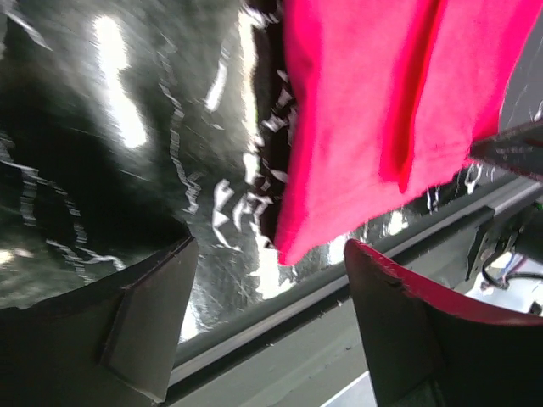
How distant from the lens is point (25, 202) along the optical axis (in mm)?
108

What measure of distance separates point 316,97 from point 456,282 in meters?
0.33

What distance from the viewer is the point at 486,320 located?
63 mm

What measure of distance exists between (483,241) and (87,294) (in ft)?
1.25

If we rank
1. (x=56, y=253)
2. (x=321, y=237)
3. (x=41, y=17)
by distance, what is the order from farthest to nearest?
(x=321, y=237), (x=56, y=253), (x=41, y=17)

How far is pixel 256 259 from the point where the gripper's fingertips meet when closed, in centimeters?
3.4

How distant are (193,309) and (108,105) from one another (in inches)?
4.19

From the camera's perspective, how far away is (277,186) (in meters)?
0.17

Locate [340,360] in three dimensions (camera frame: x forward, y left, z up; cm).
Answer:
(28.3, -5.8, -13.3)

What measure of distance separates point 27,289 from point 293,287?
14.0 centimetres

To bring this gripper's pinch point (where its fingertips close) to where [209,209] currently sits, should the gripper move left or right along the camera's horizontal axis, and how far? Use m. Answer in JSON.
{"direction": "left", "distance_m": 0.027}

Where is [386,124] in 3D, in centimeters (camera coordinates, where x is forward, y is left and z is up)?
(18.7, -6.4, 4.7)

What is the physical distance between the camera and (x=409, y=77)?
180 mm

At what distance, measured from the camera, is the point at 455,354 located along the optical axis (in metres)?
0.06

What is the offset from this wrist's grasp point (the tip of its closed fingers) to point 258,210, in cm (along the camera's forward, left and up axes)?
(1.8, 0.5, 1.7)

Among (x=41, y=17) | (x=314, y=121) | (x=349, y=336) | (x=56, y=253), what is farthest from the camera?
(x=349, y=336)

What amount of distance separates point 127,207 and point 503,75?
0.824 feet

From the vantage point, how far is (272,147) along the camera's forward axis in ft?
0.51

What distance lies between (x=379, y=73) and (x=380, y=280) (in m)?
0.11

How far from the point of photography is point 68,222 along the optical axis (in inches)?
4.66

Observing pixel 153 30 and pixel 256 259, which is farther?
pixel 256 259

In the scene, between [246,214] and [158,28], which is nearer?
[158,28]

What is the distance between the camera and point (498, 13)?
0.20 m

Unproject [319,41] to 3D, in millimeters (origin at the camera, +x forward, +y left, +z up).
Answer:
(126, -18, 64)

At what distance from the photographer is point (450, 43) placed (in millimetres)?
184

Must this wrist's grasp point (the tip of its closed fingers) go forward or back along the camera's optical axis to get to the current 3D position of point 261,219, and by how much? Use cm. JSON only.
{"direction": "forward", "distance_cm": 2.1}

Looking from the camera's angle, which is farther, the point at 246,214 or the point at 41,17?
the point at 246,214
